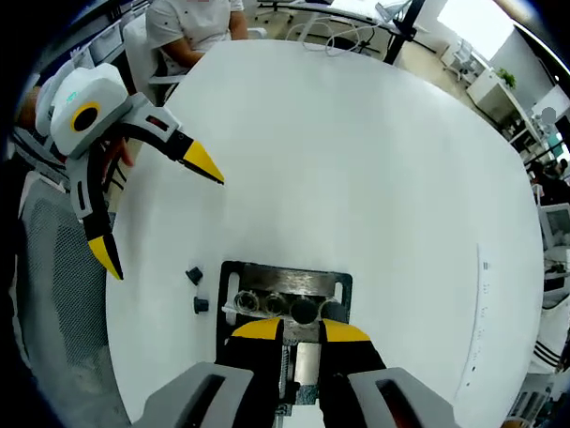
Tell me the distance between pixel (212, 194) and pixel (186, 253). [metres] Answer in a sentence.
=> That's roughly 0.075 m.
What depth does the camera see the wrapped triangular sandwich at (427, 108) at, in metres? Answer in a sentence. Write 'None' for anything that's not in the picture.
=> None
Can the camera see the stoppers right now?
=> yes
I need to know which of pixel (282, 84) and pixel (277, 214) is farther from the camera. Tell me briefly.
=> Pixel (282, 84), I'd say.
